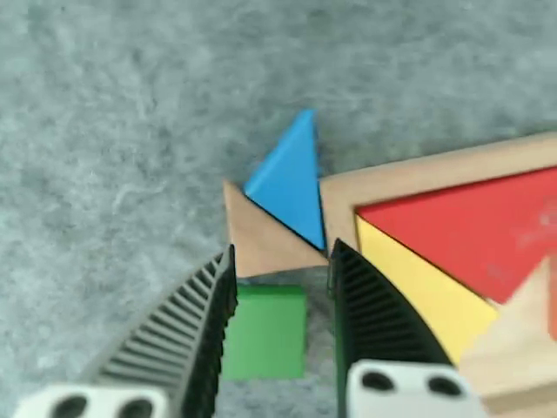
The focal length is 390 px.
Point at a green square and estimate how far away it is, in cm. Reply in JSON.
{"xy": [265, 333], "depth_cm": 14.5}
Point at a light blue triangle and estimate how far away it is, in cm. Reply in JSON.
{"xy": [288, 178], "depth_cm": 13.1}
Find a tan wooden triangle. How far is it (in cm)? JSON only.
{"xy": [261, 244], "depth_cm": 14.1}
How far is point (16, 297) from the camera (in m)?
0.143
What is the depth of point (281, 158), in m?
0.128
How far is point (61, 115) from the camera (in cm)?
12.6
